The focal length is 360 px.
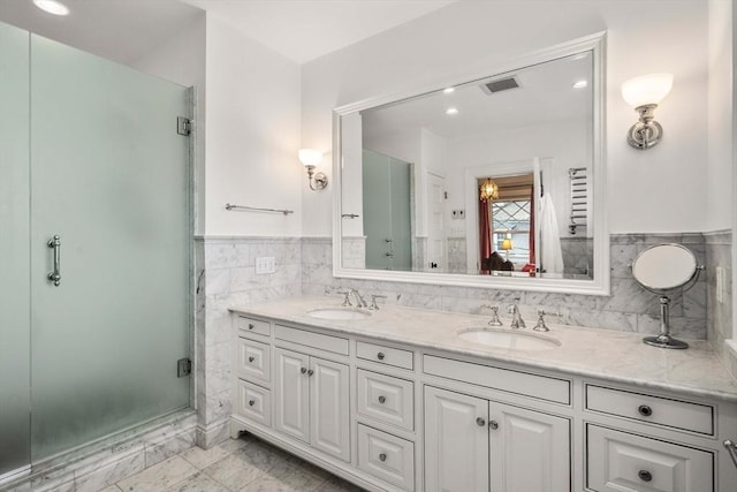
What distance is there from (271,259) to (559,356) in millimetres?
1984

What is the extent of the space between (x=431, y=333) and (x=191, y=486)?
1.52 metres

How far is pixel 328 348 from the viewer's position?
1.90 meters

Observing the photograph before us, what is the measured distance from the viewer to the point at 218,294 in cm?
233

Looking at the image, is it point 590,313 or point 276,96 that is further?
point 276,96

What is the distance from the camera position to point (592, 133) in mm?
1747

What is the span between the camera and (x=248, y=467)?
207 cm

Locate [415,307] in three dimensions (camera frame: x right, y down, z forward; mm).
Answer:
(304, 398, 2324)

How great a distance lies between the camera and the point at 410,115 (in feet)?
7.78

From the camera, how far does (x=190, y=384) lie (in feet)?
7.67

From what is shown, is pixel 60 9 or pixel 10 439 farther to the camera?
pixel 60 9

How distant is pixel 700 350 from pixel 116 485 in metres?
2.83

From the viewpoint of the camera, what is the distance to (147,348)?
215cm

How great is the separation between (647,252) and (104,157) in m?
2.74

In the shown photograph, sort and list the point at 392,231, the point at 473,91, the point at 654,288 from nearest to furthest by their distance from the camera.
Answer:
the point at 654,288
the point at 473,91
the point at 392,231

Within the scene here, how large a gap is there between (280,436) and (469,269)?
4.91ft

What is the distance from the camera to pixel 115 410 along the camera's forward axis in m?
2.01

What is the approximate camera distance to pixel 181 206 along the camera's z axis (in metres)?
2.30

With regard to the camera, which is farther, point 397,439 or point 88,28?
point 88,28

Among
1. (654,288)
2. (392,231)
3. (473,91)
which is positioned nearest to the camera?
(654,288)

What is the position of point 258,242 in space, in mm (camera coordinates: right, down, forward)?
(-794, -25, 2570)

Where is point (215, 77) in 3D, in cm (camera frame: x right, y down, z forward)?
(-100, -110, 233)

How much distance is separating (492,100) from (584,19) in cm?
54
